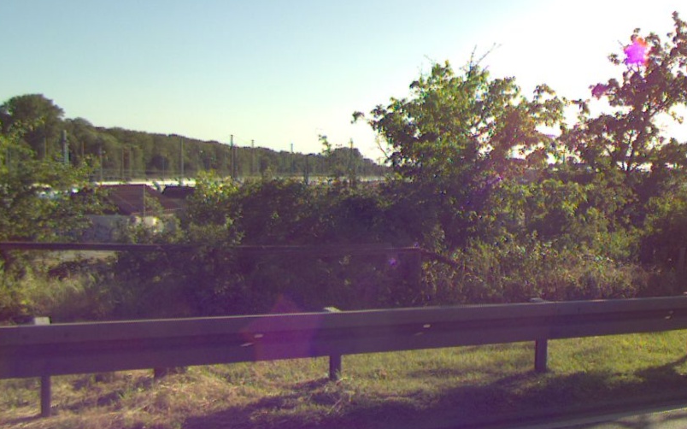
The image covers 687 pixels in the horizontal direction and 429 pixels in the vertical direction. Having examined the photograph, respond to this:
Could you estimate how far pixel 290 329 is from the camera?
602 cm

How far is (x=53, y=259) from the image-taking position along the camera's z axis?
11.7m

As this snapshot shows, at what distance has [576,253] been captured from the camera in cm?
1309

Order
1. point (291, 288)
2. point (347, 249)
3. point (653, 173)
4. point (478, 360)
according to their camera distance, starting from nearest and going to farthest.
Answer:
point (478, 360), point (291, 288), point (347, 249), point (653, 173)

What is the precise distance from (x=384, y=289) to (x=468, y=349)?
3.15m

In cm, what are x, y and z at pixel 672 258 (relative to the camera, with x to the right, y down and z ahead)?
(540, 69, 1330)

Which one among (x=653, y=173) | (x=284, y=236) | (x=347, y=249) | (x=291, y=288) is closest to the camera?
(x=291, y=288)

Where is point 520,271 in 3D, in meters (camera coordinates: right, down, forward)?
(2.55, 0.78, 11.83)

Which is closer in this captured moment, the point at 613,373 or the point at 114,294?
the point at 613,373

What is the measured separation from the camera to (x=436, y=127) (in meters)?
16.0

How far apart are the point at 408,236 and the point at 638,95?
1169 centimetres

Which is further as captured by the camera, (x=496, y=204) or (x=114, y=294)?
(x=496, y=204)

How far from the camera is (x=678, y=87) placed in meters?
21.5

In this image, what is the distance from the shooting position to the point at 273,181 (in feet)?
38.3

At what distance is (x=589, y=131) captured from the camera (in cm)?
2257

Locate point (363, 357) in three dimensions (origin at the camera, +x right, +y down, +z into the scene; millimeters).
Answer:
(190, 1195, 7323)

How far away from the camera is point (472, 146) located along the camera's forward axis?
14.0 m

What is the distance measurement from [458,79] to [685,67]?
399 inches

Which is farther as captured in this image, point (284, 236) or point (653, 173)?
point (653, 173)

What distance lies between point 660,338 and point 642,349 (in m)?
0.72

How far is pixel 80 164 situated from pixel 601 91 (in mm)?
16280

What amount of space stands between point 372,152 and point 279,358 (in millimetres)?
9556

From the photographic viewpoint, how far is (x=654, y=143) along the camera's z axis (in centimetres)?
2199
